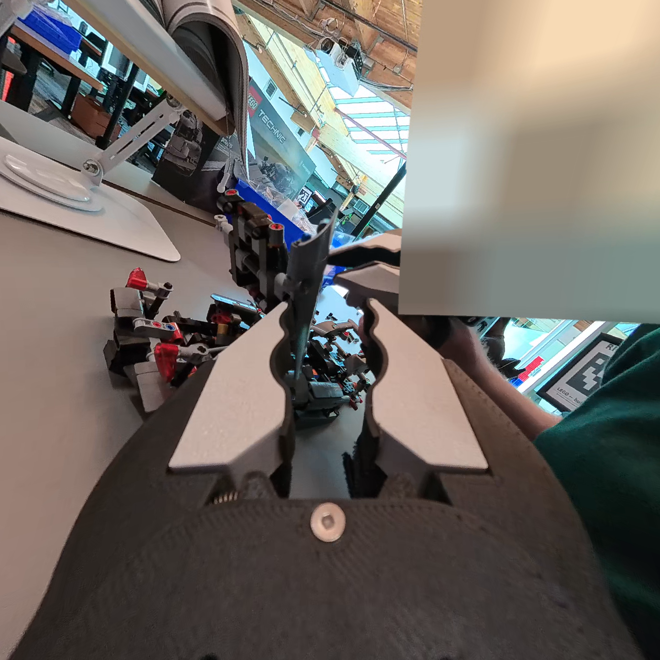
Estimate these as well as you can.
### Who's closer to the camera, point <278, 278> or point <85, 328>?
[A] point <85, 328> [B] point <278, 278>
[B]

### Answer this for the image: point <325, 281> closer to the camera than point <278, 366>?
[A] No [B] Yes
[A]

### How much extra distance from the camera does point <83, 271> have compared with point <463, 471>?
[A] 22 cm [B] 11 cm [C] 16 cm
[C]

